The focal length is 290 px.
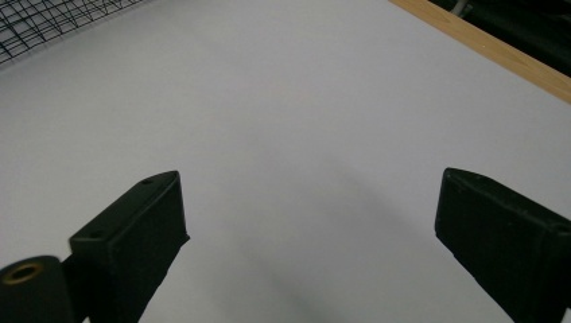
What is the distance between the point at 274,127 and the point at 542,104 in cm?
24.0

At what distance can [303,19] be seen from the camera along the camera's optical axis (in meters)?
0.282

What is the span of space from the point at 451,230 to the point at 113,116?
0.216m

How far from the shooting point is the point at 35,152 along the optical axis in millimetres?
188

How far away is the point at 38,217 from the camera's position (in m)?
0.169

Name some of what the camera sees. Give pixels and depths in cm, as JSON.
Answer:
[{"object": "basket", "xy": [46, 20], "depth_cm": 24.7}, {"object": "white sheet", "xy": [303, 121], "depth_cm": 22.3}]

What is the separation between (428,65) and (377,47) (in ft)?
0.162

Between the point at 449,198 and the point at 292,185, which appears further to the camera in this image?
the point at 292,185

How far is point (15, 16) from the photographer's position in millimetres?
245

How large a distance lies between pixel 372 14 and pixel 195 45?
0.180 m

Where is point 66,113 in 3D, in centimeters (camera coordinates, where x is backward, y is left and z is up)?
(-20.4, 15.3, 3.3)

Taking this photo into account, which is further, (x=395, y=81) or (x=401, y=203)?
(x=395, y=81)

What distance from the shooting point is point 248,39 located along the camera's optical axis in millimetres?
261

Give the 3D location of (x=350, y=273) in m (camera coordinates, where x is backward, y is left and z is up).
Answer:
(-0.173, -0.039, -0.067)

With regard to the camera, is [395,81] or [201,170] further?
[395,81]

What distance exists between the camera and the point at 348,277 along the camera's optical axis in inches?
6.76

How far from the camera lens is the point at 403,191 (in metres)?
0.204

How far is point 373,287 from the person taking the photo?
0.171m
